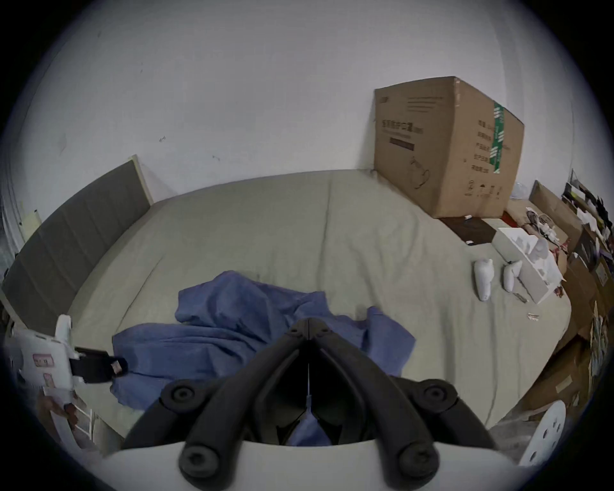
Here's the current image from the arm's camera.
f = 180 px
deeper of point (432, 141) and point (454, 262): point (432, 141)
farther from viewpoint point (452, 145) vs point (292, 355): point (452, 145)
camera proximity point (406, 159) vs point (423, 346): point (423, 346)
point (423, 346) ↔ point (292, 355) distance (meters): 0.276
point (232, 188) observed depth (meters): 0.867
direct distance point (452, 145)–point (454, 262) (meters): 0.354
